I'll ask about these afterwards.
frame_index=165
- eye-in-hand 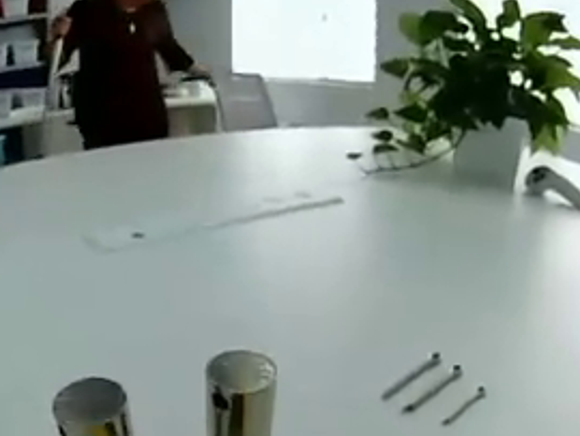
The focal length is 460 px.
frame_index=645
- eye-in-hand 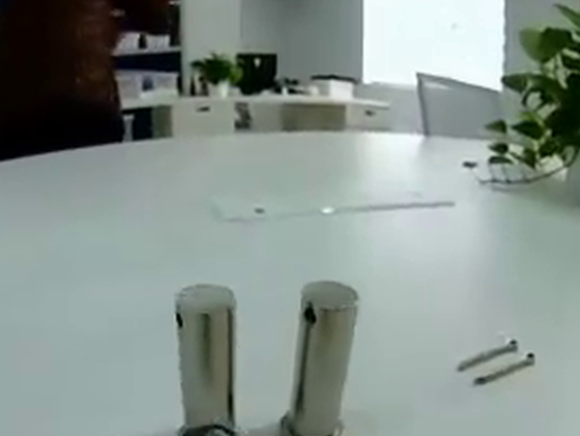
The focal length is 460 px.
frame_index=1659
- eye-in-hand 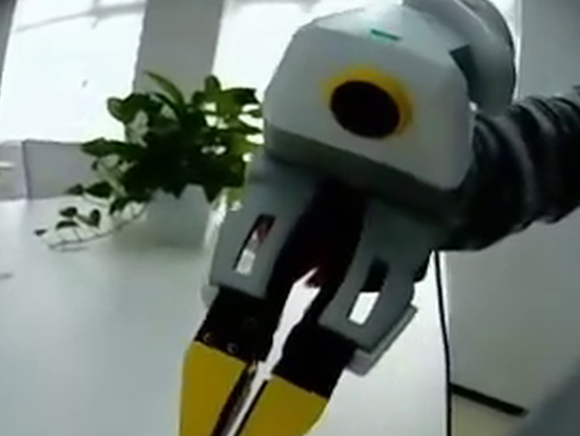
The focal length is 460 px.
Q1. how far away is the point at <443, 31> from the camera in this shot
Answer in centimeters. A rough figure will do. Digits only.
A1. 15

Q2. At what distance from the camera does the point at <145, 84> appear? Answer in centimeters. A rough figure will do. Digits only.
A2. 297

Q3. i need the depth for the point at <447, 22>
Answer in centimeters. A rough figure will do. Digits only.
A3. 15

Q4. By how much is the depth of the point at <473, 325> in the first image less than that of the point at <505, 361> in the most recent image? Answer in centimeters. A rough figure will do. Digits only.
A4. 185

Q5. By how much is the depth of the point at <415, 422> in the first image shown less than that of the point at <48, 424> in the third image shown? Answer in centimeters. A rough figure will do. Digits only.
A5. 7

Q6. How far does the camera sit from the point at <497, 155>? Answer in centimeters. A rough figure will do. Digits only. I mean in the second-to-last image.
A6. 67

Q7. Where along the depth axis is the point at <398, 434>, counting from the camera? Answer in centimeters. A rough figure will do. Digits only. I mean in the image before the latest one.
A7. 17

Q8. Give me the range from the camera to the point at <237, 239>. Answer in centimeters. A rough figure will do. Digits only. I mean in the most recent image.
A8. 17

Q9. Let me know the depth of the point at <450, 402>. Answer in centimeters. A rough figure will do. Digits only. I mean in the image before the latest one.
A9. 19

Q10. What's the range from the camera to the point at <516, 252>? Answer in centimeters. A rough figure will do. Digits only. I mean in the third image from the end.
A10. 44

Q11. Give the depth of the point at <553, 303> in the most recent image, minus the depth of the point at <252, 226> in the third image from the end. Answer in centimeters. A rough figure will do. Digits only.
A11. 160

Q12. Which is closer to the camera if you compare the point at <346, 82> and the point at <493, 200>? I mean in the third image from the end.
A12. point at <493, 200>

